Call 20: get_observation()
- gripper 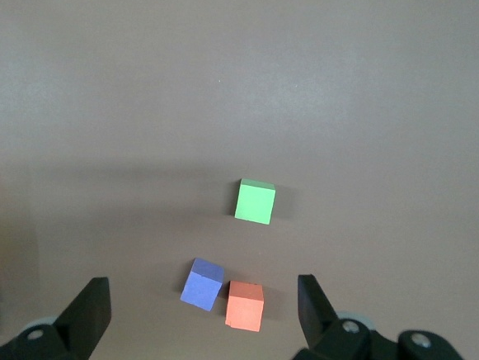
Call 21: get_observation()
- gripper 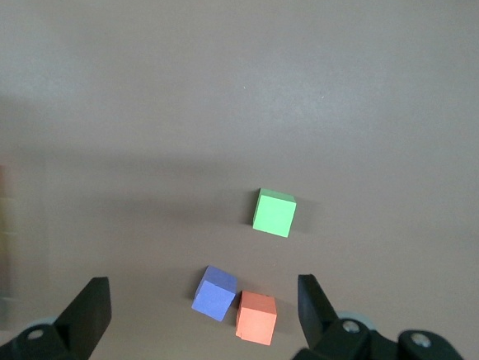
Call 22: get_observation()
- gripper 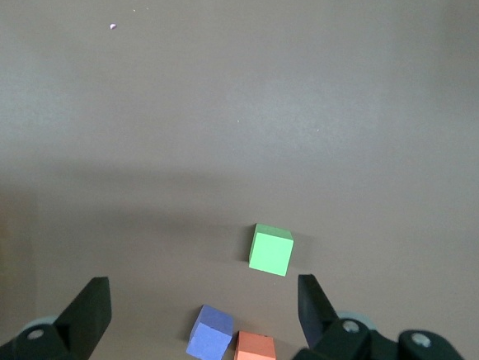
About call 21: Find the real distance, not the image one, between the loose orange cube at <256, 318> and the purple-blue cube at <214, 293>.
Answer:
8.6cm
